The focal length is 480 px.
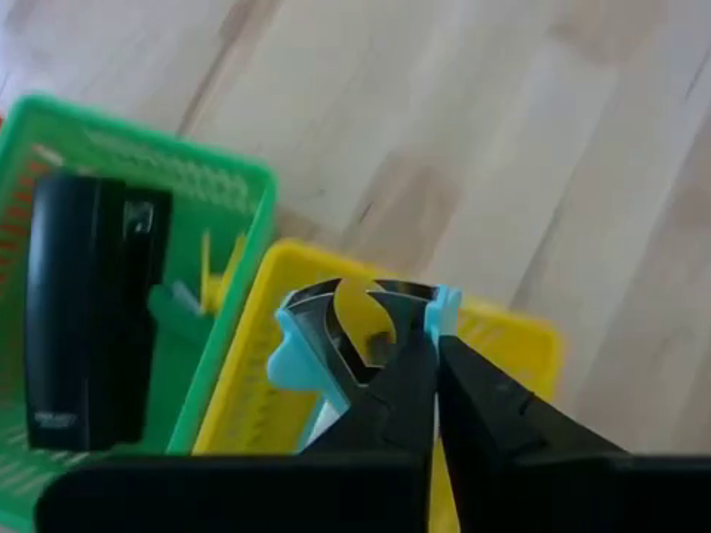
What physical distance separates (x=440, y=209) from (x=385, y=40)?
0.10m

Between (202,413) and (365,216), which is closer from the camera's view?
(202,413)

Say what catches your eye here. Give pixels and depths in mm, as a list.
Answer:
- yellow basket [513, 342]: 200 mm
- green basket [120, 156]: 230 mm
- light-blue staple remover [302, 356]: 137 mm
- stapler [88, 311]: 223 mm

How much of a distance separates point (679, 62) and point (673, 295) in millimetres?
135

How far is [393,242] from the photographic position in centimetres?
26.2

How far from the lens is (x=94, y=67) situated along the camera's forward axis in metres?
0.28

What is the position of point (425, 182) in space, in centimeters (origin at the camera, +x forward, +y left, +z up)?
(26.5, -3.9, 4.6)

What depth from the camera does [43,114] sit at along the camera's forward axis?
217 millimetres

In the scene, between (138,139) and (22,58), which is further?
(22,58)

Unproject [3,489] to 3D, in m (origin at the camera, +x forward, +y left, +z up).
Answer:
(0.212, 0.149, -0.095)

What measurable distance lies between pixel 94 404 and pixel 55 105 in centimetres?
13.4

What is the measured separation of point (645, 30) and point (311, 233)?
0.741 feet

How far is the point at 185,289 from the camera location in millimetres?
253

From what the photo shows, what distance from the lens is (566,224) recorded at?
0.26 m

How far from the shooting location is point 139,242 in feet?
0.79

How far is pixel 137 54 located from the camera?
282 mm

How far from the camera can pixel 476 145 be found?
0.27 metres
